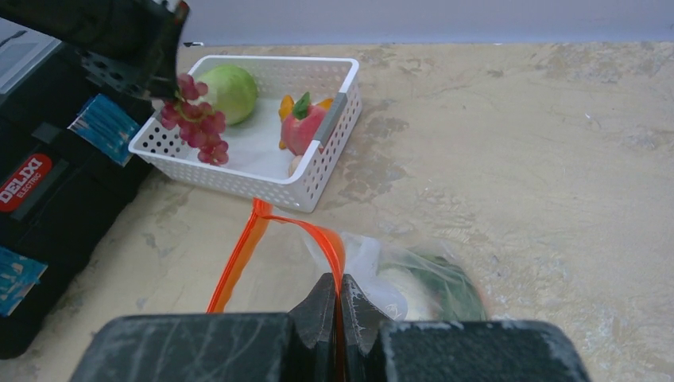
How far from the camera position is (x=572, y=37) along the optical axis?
0.50 meters

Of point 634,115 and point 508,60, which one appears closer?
point 634,115

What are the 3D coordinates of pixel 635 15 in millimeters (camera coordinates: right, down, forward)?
(389, -239, 453)

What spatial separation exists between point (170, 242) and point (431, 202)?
0.36 metres

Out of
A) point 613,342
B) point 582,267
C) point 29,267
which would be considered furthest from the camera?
point 29,267

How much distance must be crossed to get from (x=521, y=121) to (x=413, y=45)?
0.780 ft

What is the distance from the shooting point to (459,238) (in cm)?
37.8

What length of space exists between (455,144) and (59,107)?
51.0cm

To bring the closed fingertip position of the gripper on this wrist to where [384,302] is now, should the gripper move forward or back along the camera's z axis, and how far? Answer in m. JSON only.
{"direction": "forward", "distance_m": 0.196}

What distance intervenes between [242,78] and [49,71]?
9.29 inches

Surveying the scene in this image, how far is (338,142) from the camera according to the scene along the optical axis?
1.526 feet

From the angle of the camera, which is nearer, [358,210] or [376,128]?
[358,210]

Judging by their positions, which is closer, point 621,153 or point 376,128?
point 621,153

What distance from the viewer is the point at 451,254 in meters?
0.37

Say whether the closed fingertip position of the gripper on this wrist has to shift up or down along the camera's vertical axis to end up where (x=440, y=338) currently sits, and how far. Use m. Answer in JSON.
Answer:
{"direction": "up", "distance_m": 0.023}

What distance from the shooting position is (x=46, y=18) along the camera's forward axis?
22.6cm

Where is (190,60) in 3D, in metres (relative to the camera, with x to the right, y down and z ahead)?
(-0.344, -0.302, 0.770)

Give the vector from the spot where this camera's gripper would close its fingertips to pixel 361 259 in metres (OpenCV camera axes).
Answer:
(0.023, 0.035, 0.240)

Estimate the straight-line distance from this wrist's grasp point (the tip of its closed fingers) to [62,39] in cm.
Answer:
27.1

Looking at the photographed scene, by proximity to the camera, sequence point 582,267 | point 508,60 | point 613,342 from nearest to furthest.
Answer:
point 613,342, point 582,267, point 508,60

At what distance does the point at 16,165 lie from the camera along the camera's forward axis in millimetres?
406

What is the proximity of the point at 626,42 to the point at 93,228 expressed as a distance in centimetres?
79.5

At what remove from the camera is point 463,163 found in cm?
42.8

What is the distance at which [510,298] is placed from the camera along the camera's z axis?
33.1 cm

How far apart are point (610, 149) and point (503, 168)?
0.380ft

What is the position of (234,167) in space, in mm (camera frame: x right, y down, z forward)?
(-166, -43, 529)

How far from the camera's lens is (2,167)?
39.6 cm
